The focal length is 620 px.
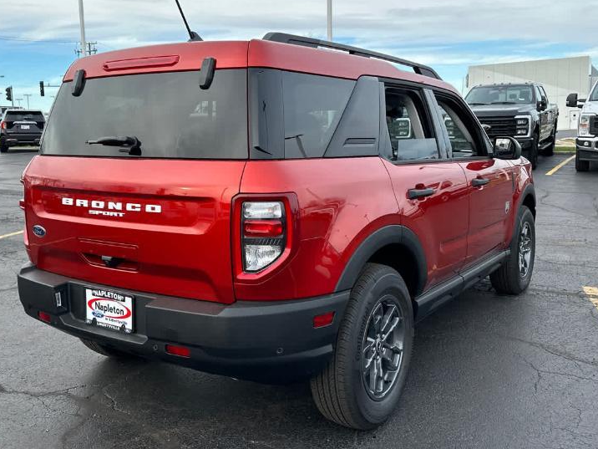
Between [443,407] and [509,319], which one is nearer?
[443,407]

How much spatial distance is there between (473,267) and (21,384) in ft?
9.83

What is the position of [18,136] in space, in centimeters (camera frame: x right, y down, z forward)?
(-1130, -354, 2482)

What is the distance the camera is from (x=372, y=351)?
10.5ft

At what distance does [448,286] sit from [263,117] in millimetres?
1870

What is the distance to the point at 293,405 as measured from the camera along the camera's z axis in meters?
3.47

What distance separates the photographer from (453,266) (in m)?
4.00

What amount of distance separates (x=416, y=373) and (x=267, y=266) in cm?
170

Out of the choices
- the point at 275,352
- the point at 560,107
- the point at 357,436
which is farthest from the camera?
the point at 560,107

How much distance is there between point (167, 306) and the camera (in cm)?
274

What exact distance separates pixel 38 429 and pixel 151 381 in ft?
2.35

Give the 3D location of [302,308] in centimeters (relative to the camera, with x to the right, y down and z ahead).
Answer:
(2, 36, 267)

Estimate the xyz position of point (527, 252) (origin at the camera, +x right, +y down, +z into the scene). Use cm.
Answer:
(201, 24, 555)

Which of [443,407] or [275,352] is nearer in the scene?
[275,352]

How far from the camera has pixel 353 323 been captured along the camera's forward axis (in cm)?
292

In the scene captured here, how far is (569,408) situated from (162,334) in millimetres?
2209

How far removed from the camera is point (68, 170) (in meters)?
3.12

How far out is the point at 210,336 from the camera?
2621mm

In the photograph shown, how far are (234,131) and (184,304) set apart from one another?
30.9 inches

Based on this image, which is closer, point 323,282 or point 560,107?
point 323,282

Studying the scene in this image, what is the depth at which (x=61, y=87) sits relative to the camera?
3417 millimetres

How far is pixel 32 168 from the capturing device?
132 inches

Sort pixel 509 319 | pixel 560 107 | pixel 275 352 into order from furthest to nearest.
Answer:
1. pixel 560 107
2. pixel 509 319
3. pixel 275 352
